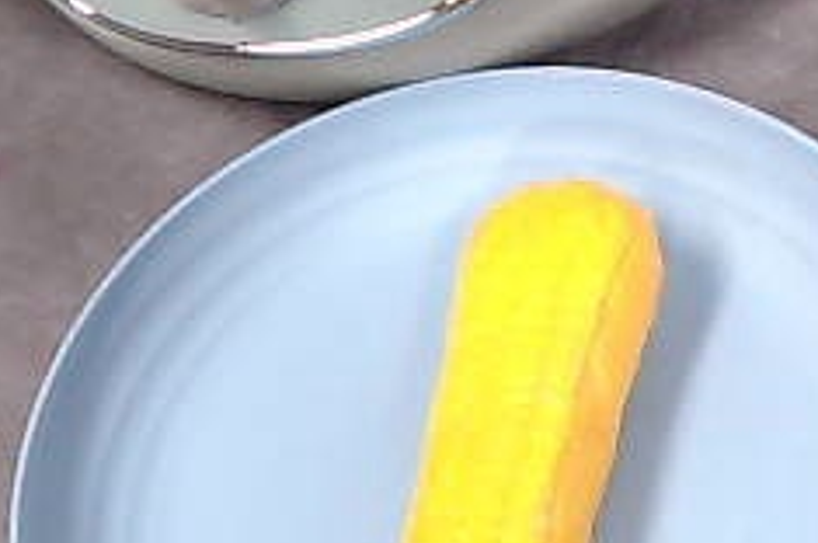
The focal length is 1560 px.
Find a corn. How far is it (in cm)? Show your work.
Pixel: (555, 304)
Edge pixels: (424, 470), (597, 507)
Span in the image = √((597 - 424)² + (507 - 470)²) = 177 px
True span ≈ 3.5 cm
Depth = focal length · true span / span in the image = 1560 · 3.5 / 177 = 30.8 cm
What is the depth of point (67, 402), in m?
0.36
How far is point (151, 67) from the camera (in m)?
0.41
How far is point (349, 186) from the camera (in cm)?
37.6
